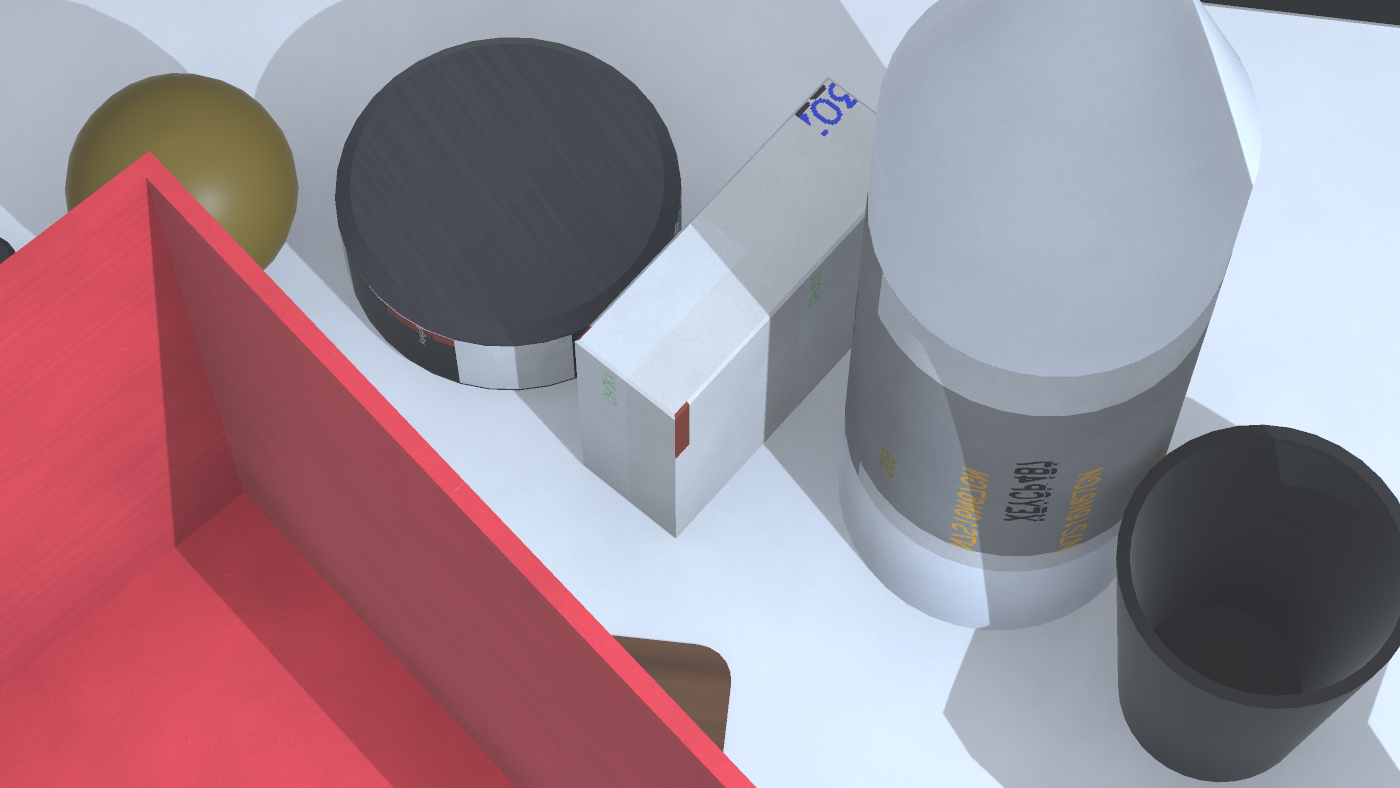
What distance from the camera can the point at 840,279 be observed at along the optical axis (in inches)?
32.12

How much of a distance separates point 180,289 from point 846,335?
0.19 m

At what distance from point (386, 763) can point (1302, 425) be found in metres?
0.24

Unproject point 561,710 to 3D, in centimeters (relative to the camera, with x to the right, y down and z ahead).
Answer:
(-2.9, 6.5, 71.5)

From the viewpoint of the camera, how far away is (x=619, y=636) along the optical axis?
834mm

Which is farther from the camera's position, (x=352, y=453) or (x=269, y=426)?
(x=269, y=426)

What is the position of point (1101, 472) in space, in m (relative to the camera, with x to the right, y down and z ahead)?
(0.087, 0.017, 0.752)

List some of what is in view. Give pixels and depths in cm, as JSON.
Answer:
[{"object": "can", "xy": [503, 207], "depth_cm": 84.2}, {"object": "box", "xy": [731, 317], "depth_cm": 78.7}]

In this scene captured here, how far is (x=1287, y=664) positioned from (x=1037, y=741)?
6.3cm

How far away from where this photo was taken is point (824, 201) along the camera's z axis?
799 millimetres

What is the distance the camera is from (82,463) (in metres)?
0.77

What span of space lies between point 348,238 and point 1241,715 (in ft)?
0.81

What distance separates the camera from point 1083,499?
76.4 centimetres

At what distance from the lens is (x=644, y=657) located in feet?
2.73

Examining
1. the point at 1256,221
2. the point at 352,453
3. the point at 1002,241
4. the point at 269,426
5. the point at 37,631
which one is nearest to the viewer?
the point at 1002,241

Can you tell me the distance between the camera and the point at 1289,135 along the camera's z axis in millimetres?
891

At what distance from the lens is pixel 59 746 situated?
2.687 ft

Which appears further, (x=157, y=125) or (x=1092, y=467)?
(x=157, y=125)
